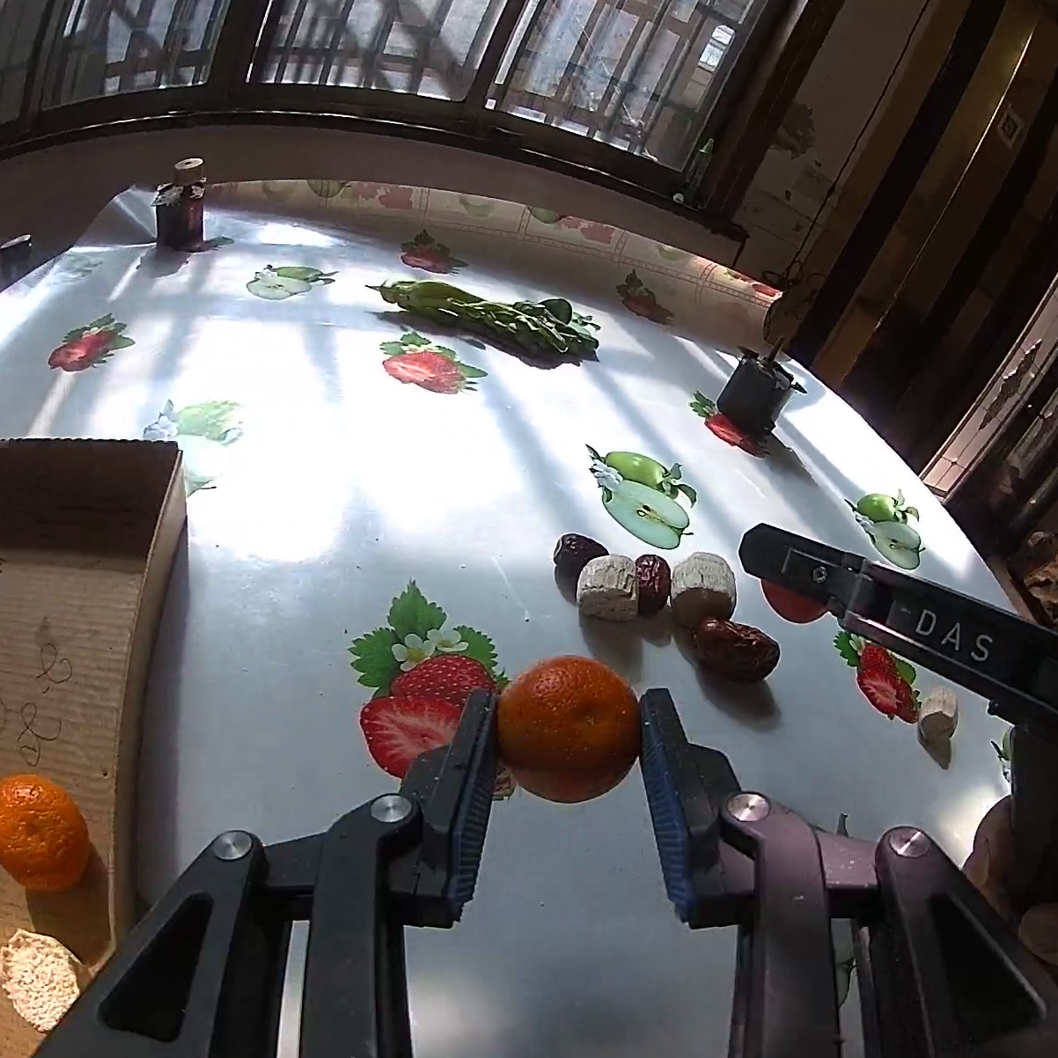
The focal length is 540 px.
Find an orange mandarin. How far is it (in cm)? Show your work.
Location: (567, 728)
Edge pixels: (498, 729), (640, 729)
Size in the image = 640 - 498 = 142 px
Physical size ~ 3.0 cm
Depth = focal length * physical size / size in the image = 540 * 3.0 / 142 = 11.4 cm
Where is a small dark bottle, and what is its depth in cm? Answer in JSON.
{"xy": [180, 210], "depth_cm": 35.9}
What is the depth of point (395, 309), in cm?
40.2
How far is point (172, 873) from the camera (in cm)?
11.2
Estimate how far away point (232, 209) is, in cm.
43.9
